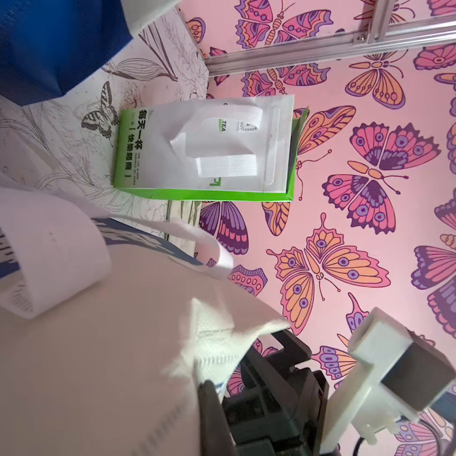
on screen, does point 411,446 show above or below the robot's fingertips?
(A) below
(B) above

(A)

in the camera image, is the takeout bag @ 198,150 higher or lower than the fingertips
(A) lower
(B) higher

(B)

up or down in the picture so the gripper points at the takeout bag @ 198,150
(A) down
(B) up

(B)

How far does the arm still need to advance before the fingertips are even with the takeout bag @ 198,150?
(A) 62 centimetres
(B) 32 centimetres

(B)

